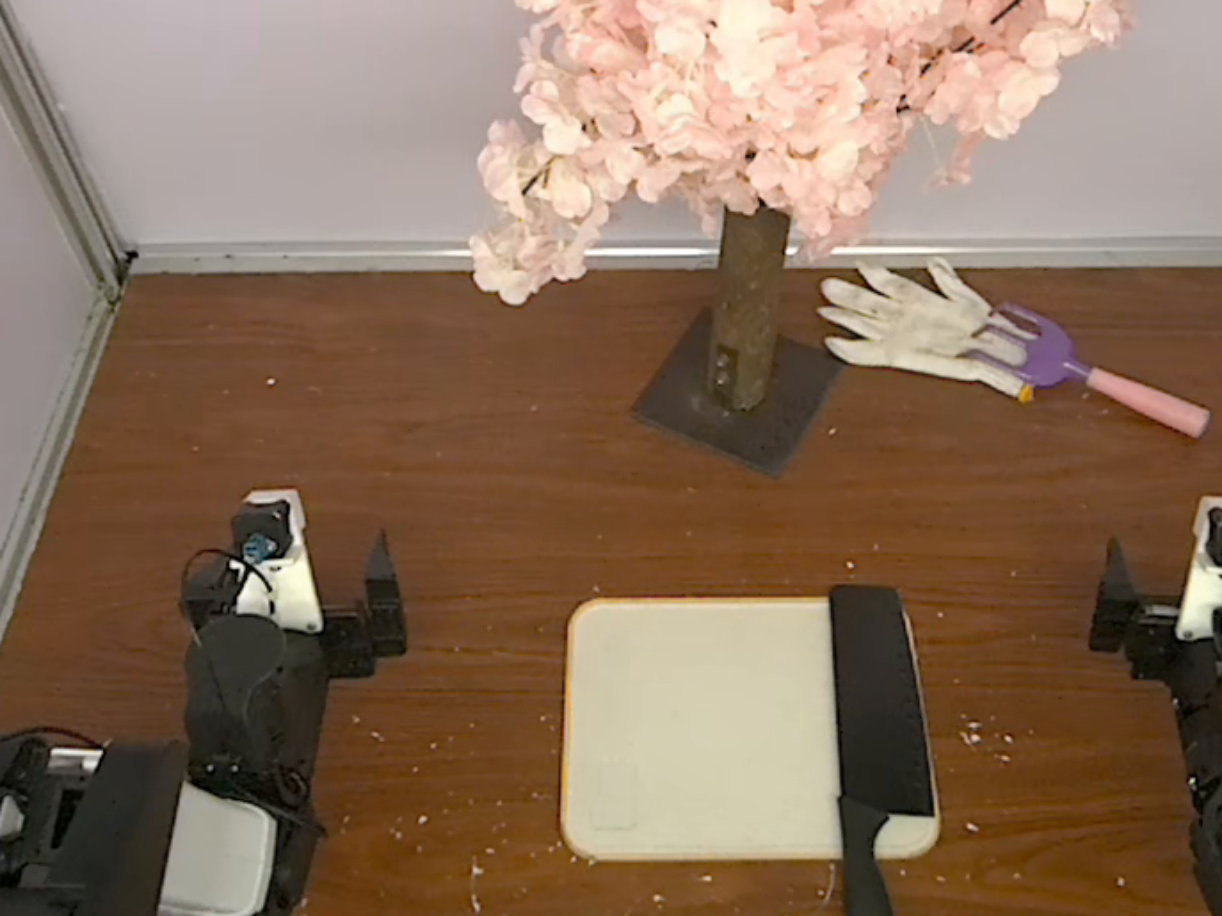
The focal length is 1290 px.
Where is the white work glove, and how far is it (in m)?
(876, 313), 1.187 m
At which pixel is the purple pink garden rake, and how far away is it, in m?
(1052, 360), 1.136 m
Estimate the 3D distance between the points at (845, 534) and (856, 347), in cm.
19.4
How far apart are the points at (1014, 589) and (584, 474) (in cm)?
36.2
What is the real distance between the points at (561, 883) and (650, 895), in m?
0.061
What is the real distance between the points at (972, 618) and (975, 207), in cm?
45.1
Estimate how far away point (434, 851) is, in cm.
88.7
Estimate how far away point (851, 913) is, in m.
0.840
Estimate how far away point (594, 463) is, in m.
1.098
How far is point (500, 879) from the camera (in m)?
0.870
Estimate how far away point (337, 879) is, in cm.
88.2
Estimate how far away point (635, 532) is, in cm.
105.1
